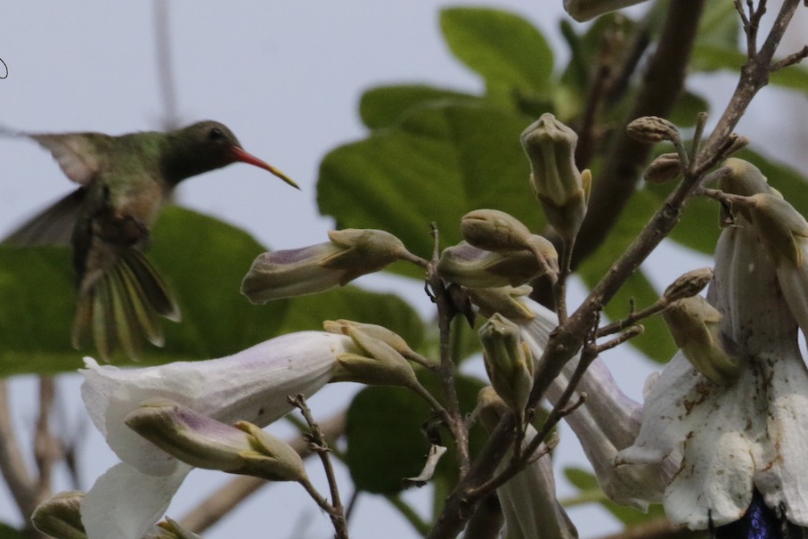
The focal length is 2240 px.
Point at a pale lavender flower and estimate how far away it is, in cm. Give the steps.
Location: (199, 394)
Edges: (82, 500), (334, 333)
Size in pixels = sqrt((334 - 82)^2 + (500 - 333)^2) = 302 px
Actual size: about 5.6 cm
Depth = focal length * actual size / size in pixels = 2240 * 5.6 / 302 = 41.5 cm
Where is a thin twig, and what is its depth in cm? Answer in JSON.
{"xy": [333, 512], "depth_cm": 40.7}
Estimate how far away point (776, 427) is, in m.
0.411
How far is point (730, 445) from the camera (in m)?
0.409
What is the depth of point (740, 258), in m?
0.431
